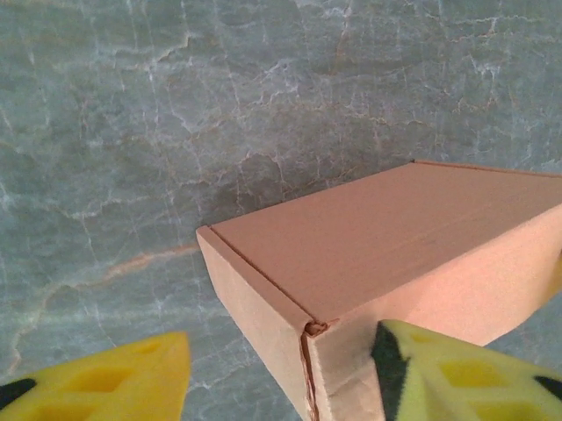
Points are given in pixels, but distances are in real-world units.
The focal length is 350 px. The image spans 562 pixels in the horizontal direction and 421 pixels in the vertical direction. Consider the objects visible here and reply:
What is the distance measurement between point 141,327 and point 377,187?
141mm

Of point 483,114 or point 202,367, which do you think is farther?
point 483,114

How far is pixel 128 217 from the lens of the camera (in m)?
0.157

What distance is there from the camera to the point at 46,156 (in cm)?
13.7

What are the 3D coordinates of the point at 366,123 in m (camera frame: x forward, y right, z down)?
(0.205, 0.053, -0.052)

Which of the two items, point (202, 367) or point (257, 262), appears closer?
point (257, 262)

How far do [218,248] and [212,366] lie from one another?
8.9 centimetres

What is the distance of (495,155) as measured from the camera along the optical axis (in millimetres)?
268

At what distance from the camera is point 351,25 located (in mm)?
186

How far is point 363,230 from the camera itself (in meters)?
0.134

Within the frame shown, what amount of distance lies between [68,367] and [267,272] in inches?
2.41

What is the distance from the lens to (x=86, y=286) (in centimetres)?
15.5

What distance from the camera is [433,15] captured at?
0.209 metres

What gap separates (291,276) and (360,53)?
143 millimetres

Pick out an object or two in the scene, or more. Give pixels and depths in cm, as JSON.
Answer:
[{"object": "paper box", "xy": [378, 237], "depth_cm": 12.6}]

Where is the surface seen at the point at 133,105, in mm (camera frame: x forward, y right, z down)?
(148, -61, -45)

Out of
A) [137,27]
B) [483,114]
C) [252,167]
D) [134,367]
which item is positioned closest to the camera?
[134,367]

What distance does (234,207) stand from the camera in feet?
0.588
